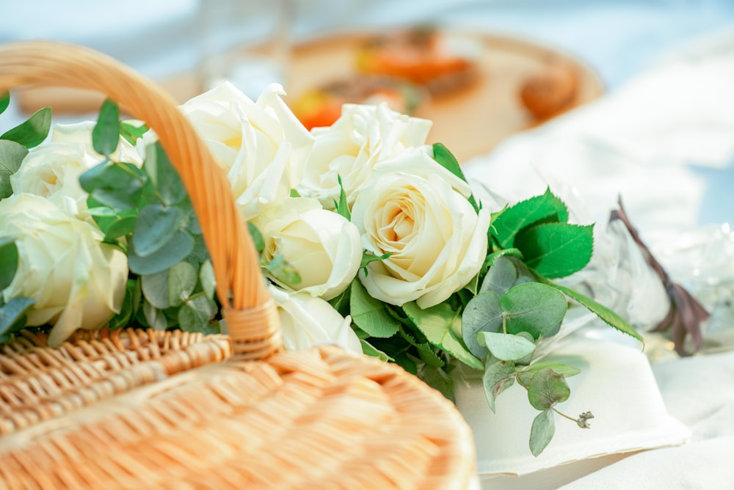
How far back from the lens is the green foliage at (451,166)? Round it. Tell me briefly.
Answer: It's 61 centimetres away.
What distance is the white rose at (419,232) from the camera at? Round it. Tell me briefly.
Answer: About 58 centimetres.
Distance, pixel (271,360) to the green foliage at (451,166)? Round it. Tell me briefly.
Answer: My estimate is 14 centimetres.
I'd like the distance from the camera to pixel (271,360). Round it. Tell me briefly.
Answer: Depth: 54 centimetres.
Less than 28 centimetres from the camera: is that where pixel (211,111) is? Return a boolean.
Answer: False
